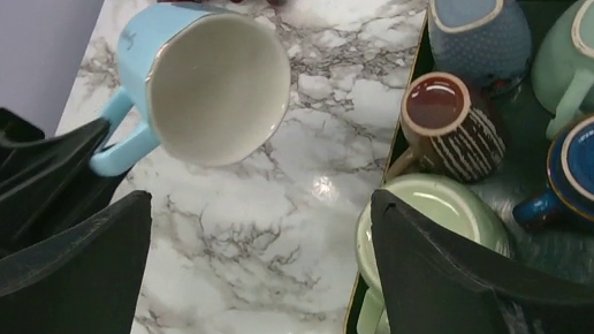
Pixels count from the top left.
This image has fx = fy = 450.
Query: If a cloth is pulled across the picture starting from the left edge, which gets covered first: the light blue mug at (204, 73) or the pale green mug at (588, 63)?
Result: The light blue mug
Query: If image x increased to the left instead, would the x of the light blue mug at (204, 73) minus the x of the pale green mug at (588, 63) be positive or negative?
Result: Positive
